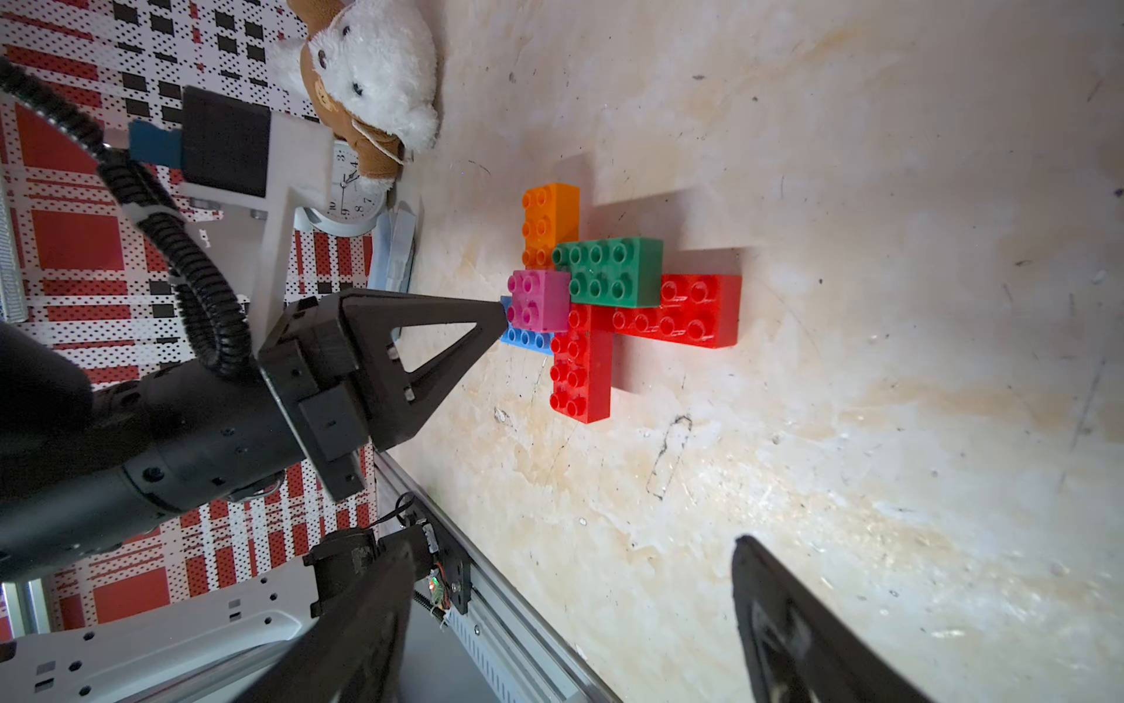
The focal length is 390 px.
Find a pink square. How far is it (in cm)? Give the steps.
Pixel: (537, 301)
Opposite edges: (511, 301), (570, 301)
Span in the image = 570 − 511 = 59 px
Real span ≈ 3.5 cm
Depth = focal length × real span ÷ span in the image = 390 × 3.5 ÷ 59 = 23.1 cm
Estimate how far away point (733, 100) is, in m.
0.18
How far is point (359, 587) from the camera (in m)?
0.08
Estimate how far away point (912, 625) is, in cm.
14.8
